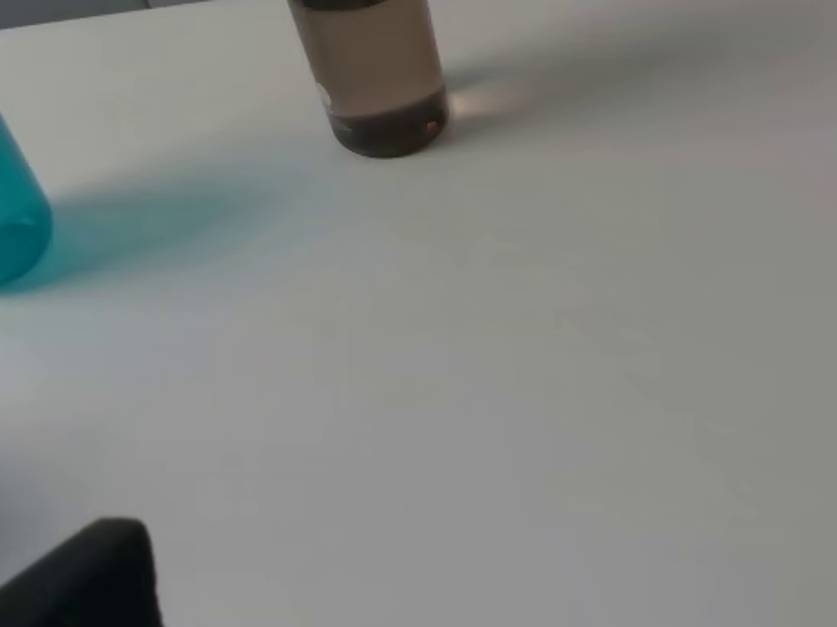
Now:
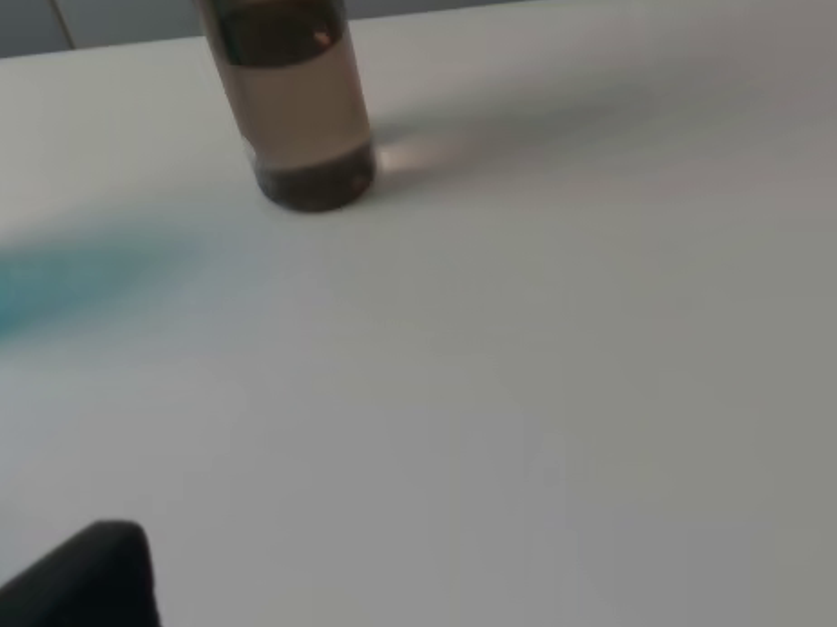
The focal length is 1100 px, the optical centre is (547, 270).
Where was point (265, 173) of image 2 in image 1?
[339, 119]
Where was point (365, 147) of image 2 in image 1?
[438, 93]
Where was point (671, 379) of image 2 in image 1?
[747, 320]
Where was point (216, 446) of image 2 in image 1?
[296, 385]
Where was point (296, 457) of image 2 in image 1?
[373, 395]
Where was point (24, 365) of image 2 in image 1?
[111, 307]
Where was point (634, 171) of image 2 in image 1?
[709, 113]
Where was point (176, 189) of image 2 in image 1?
[254, 138]
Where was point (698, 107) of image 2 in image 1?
[775, 49]
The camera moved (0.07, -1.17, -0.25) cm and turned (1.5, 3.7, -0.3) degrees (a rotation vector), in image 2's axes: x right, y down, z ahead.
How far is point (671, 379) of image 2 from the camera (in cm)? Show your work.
Same point in image 1: (747, 320)
Lens distortion: small
Without the rotation = (747, 320) rotated by (-1.5, -3.7, 0.3) degrees = (674, 349)
Shift in y = 349 - 379 = -30 px
Pixels from centre = 349 - 270 = 79 px
Depth = (focal length * move down - pixels from centre * move ahead) / shift = (1100 * (-1.17) - 79 * (-0.25)) / (-30) = (-1287 - (-19.75)) / (-30) = -1267.25 / (-30) = 42.2 cm
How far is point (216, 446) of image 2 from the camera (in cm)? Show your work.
Same point in image 1: (296, 385)
Lens distortion: small
Without the rotation = (296, 385) rotated by (-1.5, -3.7, 0.3) degrees = (218, 415)
Shift in y = 415 - 446 = -31 px
Pixels from centre = 415 - 270 = 145 px
Depth = (focal length * move down - pixels from centre * move ahead) / shift = (1100 * (-1.17) - 145 * (-0.25)) / (-31) = (-1287 - (-36.25)) / (-31) = -1250.75 / (-31) = 40.3 cm
